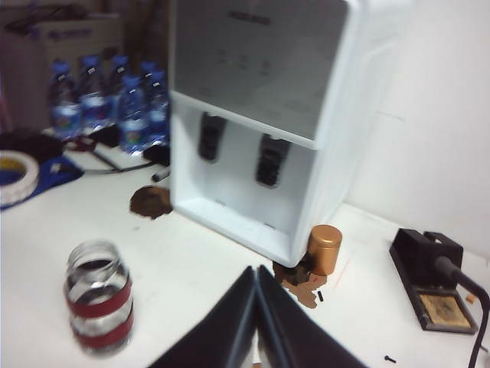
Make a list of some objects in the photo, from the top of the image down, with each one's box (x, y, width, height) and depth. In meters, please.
- white water dispenser: [170, 0, 241, 267], 0.431 m
- plastic water bottle: [78, 55, 31, 75], 0.842 m
- plastic water bottle: [109, 55, 20, 68], 0.869 m
- plastic water bottle: [48, 61, 34, 79], 0.800 m
- plastic water bottle: [140, 61, 16, 36], 0.826 m
- plastic water bottle: [148, 71, 21, 73], 0.824 m
- plastic water bottle: [118, 74, 31, 81], 0.780 m
- tape roll: [0, 150, 39, 56], 0.627 m
- orange cylindrical container: [308, 225, 34, 50], 0.528 m
- glass jar: [64, 240, 69, 113], 0.351 m

